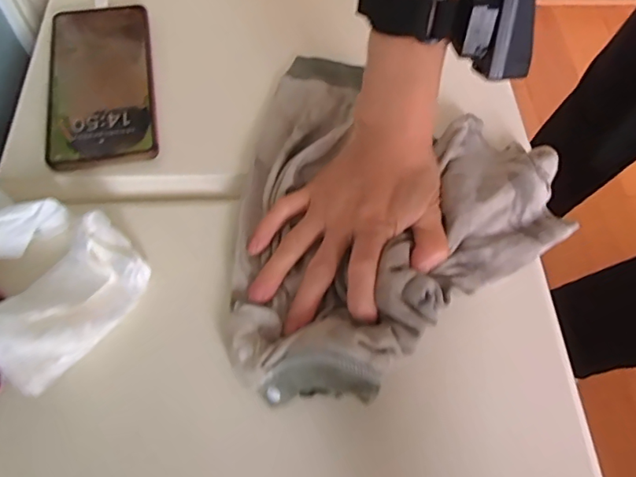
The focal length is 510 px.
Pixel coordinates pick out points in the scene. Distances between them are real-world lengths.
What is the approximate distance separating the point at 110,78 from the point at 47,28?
0.292ft

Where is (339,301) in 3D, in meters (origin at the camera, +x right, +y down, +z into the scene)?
(0.014, 0.040, 0.319)

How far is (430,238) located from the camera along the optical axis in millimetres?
325

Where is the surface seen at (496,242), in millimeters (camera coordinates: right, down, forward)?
(120, 2, 342)

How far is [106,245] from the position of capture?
1.021ft

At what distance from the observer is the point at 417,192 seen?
331 mm

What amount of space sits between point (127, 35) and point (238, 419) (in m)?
0.33

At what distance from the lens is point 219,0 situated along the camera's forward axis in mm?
545

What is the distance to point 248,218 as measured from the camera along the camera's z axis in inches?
13.83

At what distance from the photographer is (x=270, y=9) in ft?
1.86

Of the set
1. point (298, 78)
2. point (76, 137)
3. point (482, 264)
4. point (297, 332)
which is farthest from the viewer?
point (298, 78)

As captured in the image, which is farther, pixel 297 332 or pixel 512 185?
pixel 512 185

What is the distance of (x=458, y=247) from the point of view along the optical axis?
335mm

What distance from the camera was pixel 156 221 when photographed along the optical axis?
358 millimetres

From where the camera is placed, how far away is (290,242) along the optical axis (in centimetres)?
32.8

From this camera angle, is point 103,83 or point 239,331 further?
point 103,83

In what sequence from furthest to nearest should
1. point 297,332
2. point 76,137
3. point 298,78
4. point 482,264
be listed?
point 298,78
point 76,137
point 482,264
point 297,332

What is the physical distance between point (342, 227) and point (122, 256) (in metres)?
0.14

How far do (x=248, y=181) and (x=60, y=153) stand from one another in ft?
0.43

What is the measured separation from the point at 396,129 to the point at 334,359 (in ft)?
0.50

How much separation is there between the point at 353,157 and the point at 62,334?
20.3 centimetres

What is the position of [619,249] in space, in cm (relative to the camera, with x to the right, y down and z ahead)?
(60.3, 2.3, 101.6)

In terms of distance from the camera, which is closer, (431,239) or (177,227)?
(431,239)
